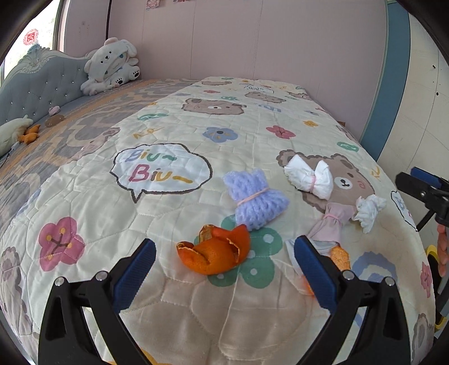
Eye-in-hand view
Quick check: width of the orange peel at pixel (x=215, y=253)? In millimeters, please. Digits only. 69
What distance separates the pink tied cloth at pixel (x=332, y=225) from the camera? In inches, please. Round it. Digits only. 7
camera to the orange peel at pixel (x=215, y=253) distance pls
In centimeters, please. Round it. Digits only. 14
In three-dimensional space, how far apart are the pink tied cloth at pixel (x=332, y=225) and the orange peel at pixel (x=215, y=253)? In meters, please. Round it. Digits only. 0.14
